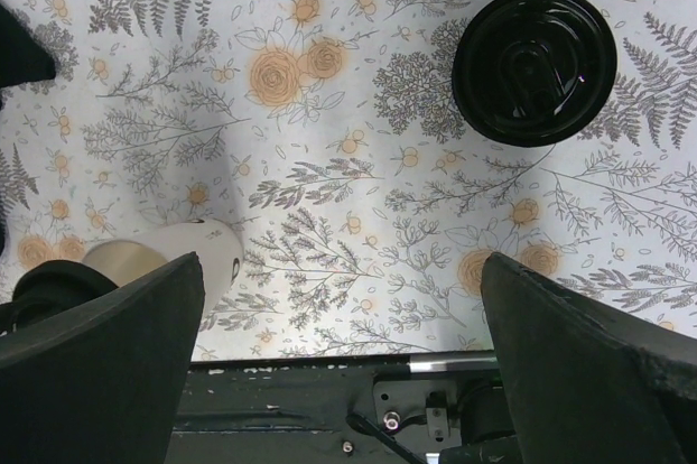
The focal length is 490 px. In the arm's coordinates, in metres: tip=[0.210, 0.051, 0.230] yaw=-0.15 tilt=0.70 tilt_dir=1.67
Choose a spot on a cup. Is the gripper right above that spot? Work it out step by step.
Cup: pixel (130, 257)
Spot straight below the gripper: (406, 169)
Offset right in the picture: about -0.157 m
Offset up in the picture: about -0.042 m
Picture right, in the arm's axes = (cos(yaw), sin(yaw)) = (cos(-0.15), sin(-0.15)) = (0.989, -0.149)
Picture up, in the arm's axes = (-sin(yaw), cos(yaw)) = (0.149, 0.989)
Move = offset right * picture right + offset up * picture up = -0.157 * (0.989, -0.149) + (-0.042) * (0.149, 0.989) = (-0.162, -0.018) m
Target = tip + move = (0.210, 0.051) + (-0.162, -0.018) = (0.048, 0.033) m
Length of the move = sqrt((-0.162)^2 + (-0.018)^2) = 0.163 m
Lined up (within 0.02 m)? 0.163 >= 0.02, so no
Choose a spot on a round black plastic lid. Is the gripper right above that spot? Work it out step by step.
Round black plastic lid: pixel (536, 57)
Spot straight below the gripper: (406, 169)
Offset right in the picture: about 0.080 m
Offset up in the picture: about 0.075 m
Picture right, in the arm's axes = (cos(yaw), sin(yaw)) = (cos(-0.15), sin(-0.15)) = (0.989, -0.149)
Picture up, in the arm's axes = (-sin(yaw), cos(yaw)) = (0.149, 0.989)
Move = offset right * picture right + offset up * picture up = 0.080 * (0.989, -0.149) + 0.075 * (0.149, 0.989) = (0.090, 0.062) m
Target = tip + move = (0.210, 0.051) + (0.090, 0.062) = (0.300, 0.113) m
Length of the move = sqrt(0.090^2 + 0.062^2) = 0.109 m
Lined up (within 0.02 m)? 0.109 >= 0.02, so no
